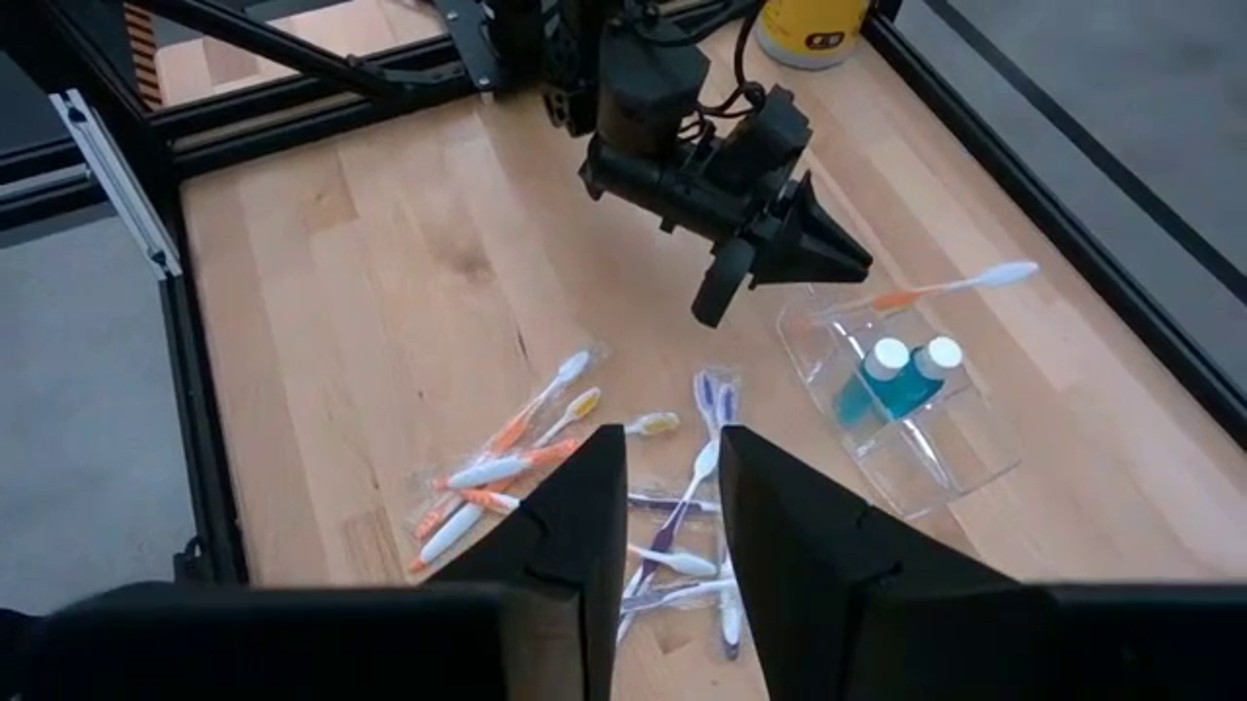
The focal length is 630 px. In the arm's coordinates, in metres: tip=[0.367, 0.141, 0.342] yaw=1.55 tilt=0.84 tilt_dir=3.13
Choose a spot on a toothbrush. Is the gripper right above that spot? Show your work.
Toothbrush: at (686, 563)
Where the gripper would land: (639, 614)
Offset right in the image ≈ 0.032 m
Offset up in the image ≈ 0.031 m
Image right, in the arm's axes = (cos(yaw), sin(yaw)) = (cos(1.55), sin(1.55)) = (0.021, 1.000)
Image up, in the arm's axes = (-sin(yaw), cos(yaw)) = (-1.000, 0.021)
Move = offset right × image right + offset up × image up = 0.032 × (0.021, 1.000) + 0.031 × (-1.000, 0.021) = (-0.030, 0.033) m
Target = tip + move = (0.367, 0.141) + (-0.030, 0.033) = (0.337, 0.174) m
Length of the move = √((-0.030)² + 0.033²) = 0.045 m
Lined up (within 0.02 m)? 0.045 ≥ 0.02, so no
